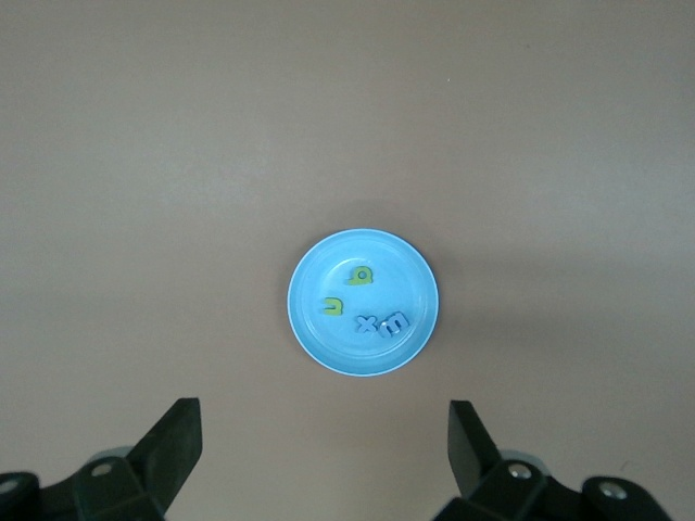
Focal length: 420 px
From the jaws, how far left or right is the blue plate seen at <363, 297>? (in m)
The side offset from the fingertips to the blue plate seen at <363, 297> works out to 0.03 metres right.
How far past the fingertips, in the pointing direction, is the blue plate seen at <363, 297>? (in m)
Only counting the approach direction, the blue plate seen at <363, 297> is forward of the fingertip plane by 0.41 metres.
